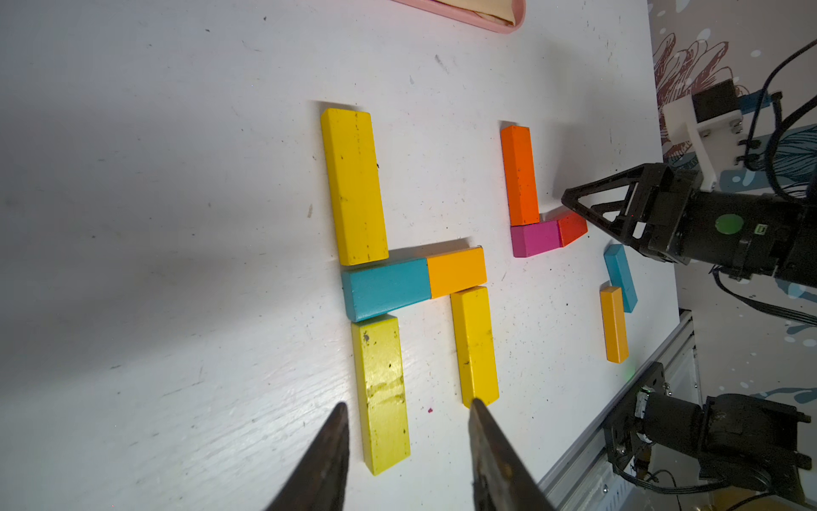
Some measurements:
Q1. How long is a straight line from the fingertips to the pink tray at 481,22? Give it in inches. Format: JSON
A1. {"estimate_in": 11.7}

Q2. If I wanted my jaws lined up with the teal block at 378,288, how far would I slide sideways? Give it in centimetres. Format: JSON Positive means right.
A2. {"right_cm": -1.8}

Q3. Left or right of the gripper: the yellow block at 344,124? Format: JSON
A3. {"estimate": "left"}

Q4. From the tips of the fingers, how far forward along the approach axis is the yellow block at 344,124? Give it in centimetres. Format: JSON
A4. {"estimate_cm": 12.8}

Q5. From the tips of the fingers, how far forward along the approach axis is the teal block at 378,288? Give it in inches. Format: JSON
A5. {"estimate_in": 3.6}

